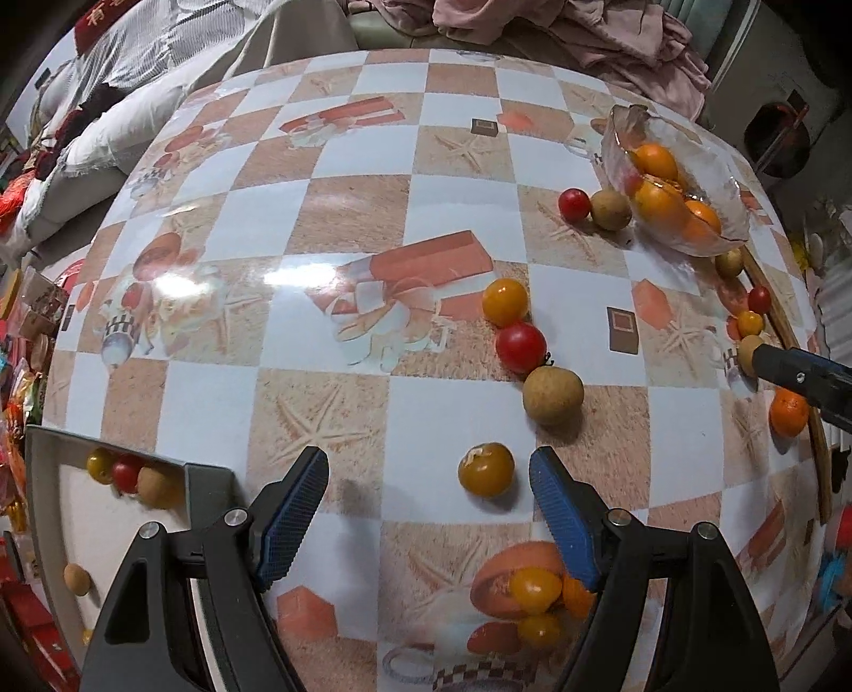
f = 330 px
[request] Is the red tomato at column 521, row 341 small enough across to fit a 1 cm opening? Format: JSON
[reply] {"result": false}
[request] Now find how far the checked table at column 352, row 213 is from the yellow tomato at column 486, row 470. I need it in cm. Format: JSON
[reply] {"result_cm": 15.1}
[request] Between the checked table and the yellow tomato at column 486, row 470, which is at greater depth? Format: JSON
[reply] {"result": "checked table"}
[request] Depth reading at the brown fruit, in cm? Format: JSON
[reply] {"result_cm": 12.1}
